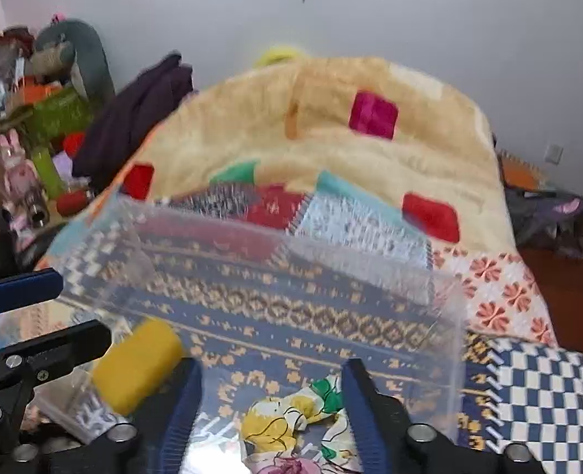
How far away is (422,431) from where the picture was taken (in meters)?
0.072

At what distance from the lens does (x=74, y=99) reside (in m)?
1.316

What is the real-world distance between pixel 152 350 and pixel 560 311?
124.9cm

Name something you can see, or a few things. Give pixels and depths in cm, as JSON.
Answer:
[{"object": "bin", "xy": [444, 317], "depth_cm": 18.8}, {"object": "sponge", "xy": [138, 367], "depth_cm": 17.9}]

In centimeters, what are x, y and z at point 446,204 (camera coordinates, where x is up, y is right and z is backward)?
(5.3, 23.1, -47.3)

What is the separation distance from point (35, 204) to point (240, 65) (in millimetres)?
1017

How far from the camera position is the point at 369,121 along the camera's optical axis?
1.918 ft

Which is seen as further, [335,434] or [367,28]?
[367,28]

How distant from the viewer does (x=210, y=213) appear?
372mm

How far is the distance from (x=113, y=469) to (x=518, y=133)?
1682mm

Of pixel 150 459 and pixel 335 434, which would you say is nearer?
pixel 150 459

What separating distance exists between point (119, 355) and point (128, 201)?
118mm

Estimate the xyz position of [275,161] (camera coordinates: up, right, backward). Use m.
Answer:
(0.115, -0.023, -0.509)

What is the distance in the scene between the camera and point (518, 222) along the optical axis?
1.093 m

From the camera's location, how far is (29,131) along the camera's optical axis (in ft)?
3.868

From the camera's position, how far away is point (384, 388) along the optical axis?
207 mm

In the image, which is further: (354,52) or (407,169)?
(354,52)

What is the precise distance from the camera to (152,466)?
0.059 meters
